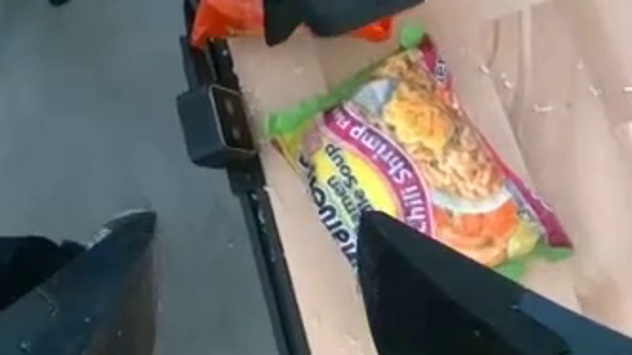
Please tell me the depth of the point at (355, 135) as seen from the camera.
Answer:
35.7 centimeters.
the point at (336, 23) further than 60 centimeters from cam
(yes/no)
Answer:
No.
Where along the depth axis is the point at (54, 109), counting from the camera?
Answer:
150.4 centimeters.
